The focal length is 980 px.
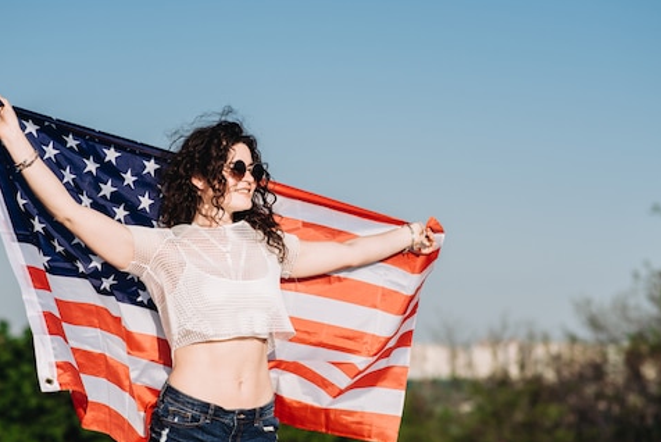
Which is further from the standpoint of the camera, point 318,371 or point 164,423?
point 318,371

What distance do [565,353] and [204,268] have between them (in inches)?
617

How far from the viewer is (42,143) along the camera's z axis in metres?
4.47

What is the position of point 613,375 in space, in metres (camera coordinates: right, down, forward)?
(5.03, 2.76, 17.47)

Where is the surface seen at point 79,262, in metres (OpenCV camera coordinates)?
(-1.12, 0.18, 4.38)

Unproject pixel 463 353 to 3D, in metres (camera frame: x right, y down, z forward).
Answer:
(2.62, 2.62, 19.39)

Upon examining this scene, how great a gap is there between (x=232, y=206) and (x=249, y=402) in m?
0.78

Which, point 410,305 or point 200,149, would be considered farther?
point 410,305

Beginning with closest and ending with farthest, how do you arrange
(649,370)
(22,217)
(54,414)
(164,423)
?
(164,423) < (22,217) < (54,414) < (649,370)

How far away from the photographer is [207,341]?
3.57m

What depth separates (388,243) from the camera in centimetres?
457

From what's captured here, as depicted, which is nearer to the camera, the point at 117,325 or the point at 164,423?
the point at 164,423

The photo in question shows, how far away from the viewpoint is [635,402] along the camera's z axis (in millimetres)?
16773

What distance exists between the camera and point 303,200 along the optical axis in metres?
4.96

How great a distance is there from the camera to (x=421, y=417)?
62.9 ft

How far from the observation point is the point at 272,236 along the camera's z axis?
3971mm

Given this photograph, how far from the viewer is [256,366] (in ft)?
12.1

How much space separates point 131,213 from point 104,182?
7.4 inches

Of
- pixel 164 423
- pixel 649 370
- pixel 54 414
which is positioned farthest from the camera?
pixel 649 370

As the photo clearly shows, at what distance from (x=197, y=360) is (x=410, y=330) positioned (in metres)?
1.73

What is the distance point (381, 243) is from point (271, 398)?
3.53 ft

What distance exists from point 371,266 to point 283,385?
734mm

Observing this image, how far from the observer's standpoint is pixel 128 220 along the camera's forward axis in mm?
4559
